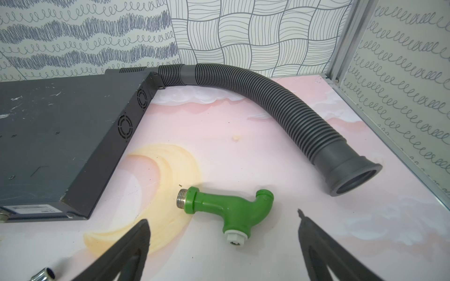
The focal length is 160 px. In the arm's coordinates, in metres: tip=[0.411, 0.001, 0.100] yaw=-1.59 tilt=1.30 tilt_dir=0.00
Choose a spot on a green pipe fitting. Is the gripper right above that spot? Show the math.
Green pipe fitting: at (241, 213)
Spot straight below the gripper: (228, 263)
Offset right in the picture ≈ 0.014 m
Offset up in the picture ≈ 0.034 m
Picture right, in the arm's axes = (cos(yaw), sin(yaw)) = (cos(-1.59), sin(-1.59)) = (-0.019, -1.000)
Picture up, in the arm's axes = (-sin(yaw), cos(yaw)) = (1.000, -0.019)
Move = offset right * picture right + offset up * picture up = 0.014 * (-0.019, -1.000) + 0.034 * (1.000, -0.019) = (0.034, -0.015) m
Goal = tip + move = (0.411, 0.001) + (0.034, -0.015) = (0.445, -0.014) m
Distance to move = sqrt(0.034^2 + (-0.015)^2) = 0.037 m
Lined up (within 0.02 m)? 0.037 >= 0.02, so no
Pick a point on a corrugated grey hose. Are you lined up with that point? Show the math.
Corrugated grey hose: at (346, 169)
Spot straight below the gripper: (228, 263)
Offset right in the picture ≈ 0.126 m
Offset up in the picture ≈ 0.065 m
Picture right, in the arm's axes = (cos(yaw), sin(yaw)) = (cos(-1.59), sin(-1.59)) = (-0.019, -1.000)
Picture up, in the arm's axes = (-sin(yaw), cos(yaw)) = (1.000, -0.019)
Move = offset right * picture right + offset up * picture up = 0.126 * (-0.019, -1.000) + 0.065 * (1.000, -0.019) = (0.063, -0.127) m
Goal = tip + move = (0.411, 0.001) + (0.063, -0.127) = (0.474, -0.126) m
Distance to move = sqrt(0.063^2 + (-0.127)^2) = 0.142 m
Lined up (within 0.02 m)? 0.142 >= 0.02, so no
